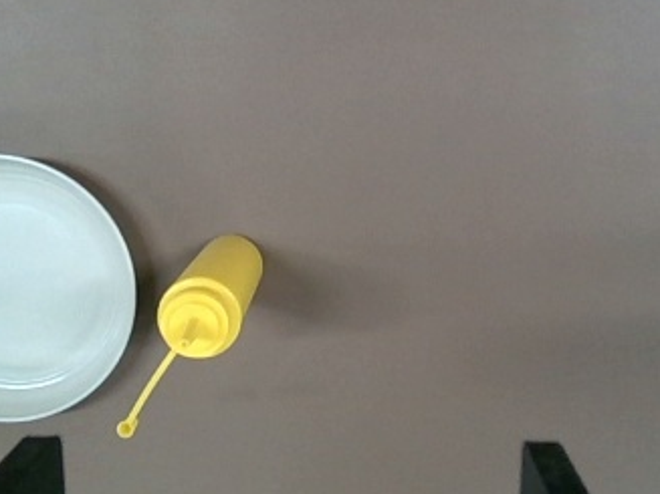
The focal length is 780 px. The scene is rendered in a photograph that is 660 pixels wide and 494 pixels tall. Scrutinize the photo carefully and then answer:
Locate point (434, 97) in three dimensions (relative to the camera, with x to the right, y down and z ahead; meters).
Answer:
(0.076, -0.108, 0.557)

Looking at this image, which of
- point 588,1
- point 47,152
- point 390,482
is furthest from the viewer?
point 390,482

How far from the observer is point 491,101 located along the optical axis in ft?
1.824

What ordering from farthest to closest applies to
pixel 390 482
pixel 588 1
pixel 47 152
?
1. pixel 390 482
2. pixel 47 152
3. pixel 588 1

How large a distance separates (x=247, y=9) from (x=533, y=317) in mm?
310

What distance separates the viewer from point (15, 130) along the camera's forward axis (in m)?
0.572

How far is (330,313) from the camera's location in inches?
23.29

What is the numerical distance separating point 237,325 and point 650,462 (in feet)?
1.180

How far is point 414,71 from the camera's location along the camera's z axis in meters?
0.553

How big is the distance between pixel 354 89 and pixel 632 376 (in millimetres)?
302

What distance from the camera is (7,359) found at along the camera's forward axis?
60.2cm

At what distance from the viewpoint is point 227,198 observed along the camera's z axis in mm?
576

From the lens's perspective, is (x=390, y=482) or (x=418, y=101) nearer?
(x=418, y=101)

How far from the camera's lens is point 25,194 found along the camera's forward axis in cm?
57.4

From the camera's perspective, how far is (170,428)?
616 mm

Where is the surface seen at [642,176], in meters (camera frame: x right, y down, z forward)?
(0.229, -0.052, 0.564)

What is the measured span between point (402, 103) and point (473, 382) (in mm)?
217

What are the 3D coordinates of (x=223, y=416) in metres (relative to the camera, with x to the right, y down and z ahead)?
(-0.081, 0.128, 0.612)

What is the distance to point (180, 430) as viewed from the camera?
2.020ft

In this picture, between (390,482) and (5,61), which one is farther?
(390,482)

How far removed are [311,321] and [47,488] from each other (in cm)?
44.4

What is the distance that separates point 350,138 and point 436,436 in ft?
0.779
